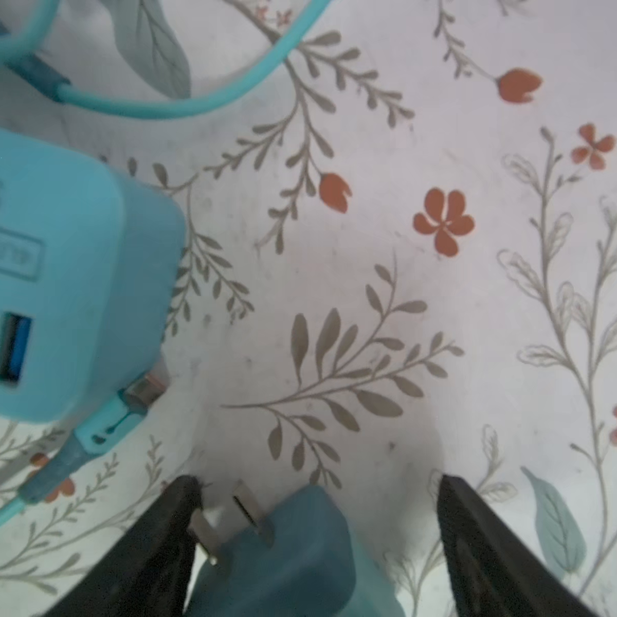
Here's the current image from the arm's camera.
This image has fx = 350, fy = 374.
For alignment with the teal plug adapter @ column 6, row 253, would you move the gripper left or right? left
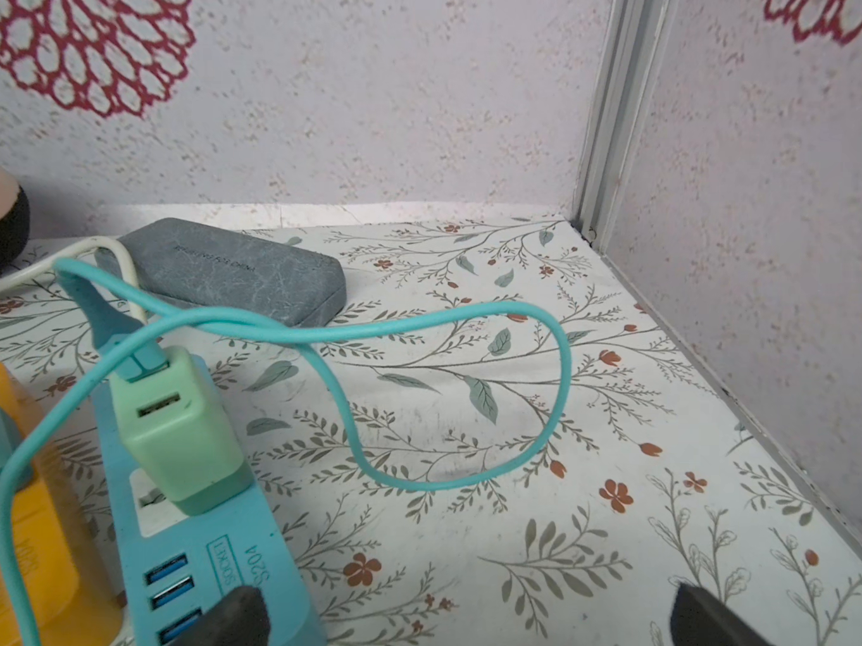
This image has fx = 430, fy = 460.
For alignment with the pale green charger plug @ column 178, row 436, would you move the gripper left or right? left
